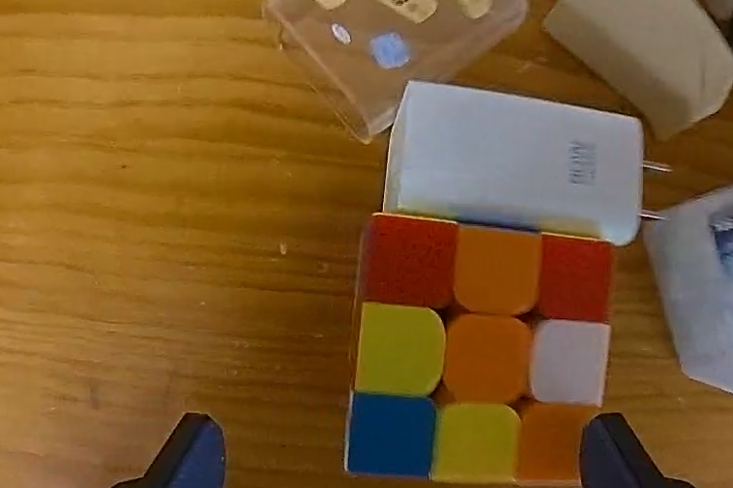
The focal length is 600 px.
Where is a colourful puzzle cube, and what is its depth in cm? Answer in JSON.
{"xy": [483, 330], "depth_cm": 12.1}
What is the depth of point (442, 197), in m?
0.122
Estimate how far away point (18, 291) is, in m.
0.162
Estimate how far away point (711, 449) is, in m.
0.184
